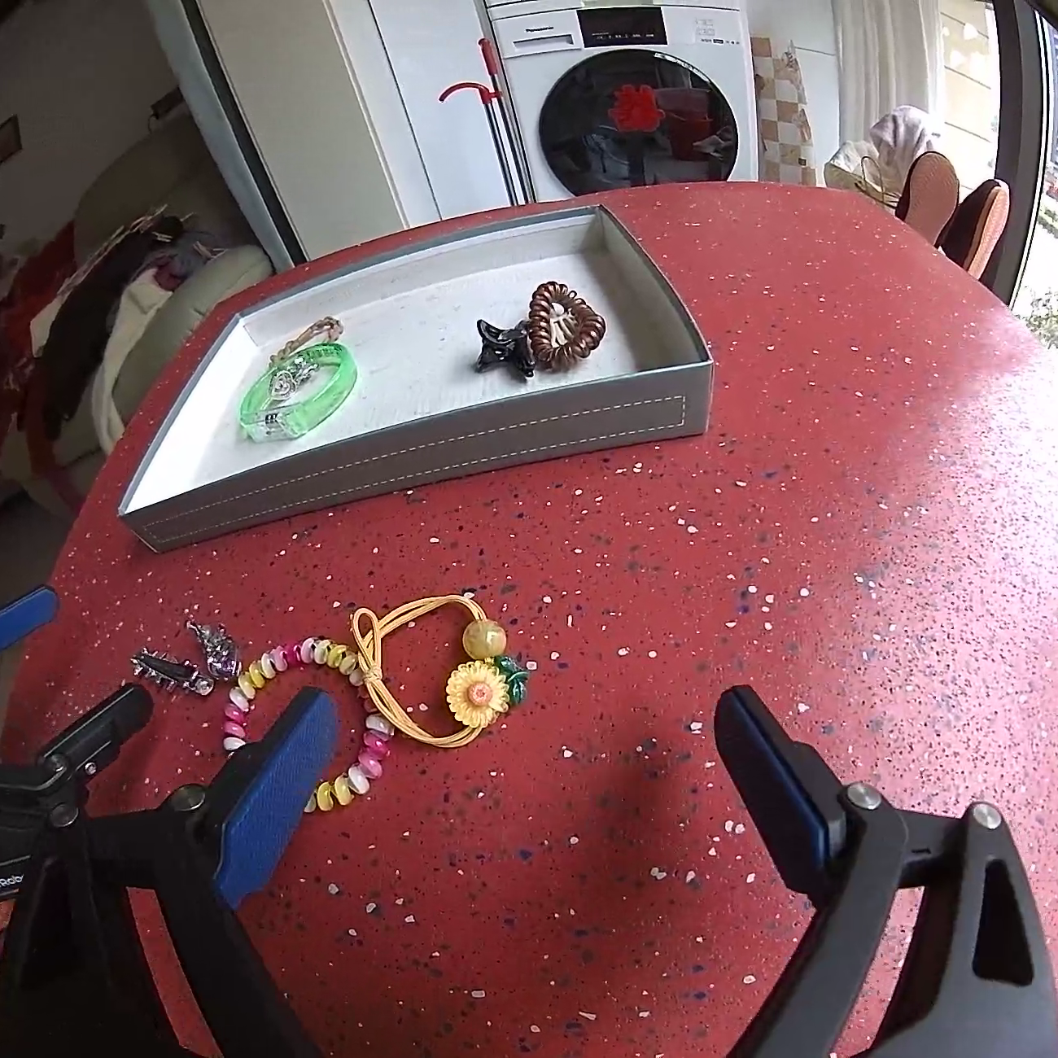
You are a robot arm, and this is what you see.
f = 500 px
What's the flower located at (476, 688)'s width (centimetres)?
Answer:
I'd estimate 1.8 cm.
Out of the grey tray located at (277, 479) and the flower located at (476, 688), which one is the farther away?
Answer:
That's the grey tray.
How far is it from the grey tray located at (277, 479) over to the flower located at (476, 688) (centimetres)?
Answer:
Just about 12.4 cm.
